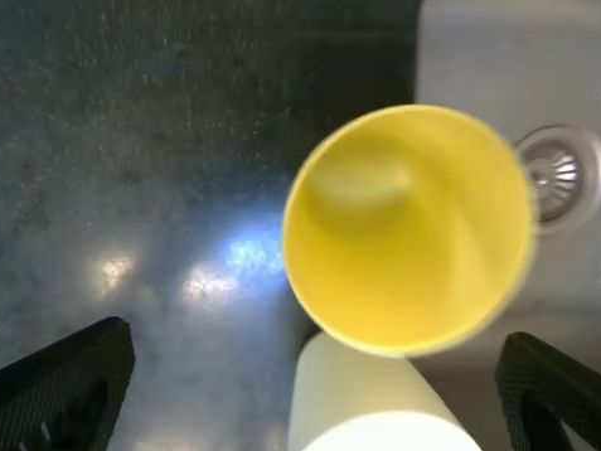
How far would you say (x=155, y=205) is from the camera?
0.626 feet

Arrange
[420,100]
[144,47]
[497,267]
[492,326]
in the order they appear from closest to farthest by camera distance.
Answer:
1. [497,267]
2. [144,47]
3. [420,100]
4. [492,326]

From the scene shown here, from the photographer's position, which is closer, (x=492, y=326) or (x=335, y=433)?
(x=335, y=433)

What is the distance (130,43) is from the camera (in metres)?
0.17

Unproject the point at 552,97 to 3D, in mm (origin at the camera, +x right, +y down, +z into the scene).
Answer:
(124, -63, 201)

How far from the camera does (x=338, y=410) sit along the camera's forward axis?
5.83 inches

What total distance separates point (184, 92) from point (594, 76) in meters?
0.20

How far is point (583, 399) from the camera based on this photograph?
0.06 meters

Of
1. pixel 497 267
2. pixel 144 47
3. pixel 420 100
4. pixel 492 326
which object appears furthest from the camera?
pixel 492 326

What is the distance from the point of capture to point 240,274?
0.20 metres

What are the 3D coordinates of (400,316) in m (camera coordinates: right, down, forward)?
(0.035, 0.032, 0.144)

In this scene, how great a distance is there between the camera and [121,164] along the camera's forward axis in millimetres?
184

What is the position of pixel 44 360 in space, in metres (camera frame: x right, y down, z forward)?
(-0.045, 0.024, 0.071)

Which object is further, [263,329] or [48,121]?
[263,329]

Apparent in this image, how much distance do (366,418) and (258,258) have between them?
90mm

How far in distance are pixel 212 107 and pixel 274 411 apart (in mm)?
162

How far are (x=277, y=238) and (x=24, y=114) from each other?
12.5 centimetres

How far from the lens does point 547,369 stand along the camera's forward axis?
7.1cm

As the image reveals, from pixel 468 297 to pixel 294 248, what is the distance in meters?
0.06

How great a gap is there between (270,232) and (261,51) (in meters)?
0.08

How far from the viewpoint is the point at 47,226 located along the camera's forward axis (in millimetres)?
186

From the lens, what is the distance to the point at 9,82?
17.0 centimetres

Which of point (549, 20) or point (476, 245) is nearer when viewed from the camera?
point (476, 245)
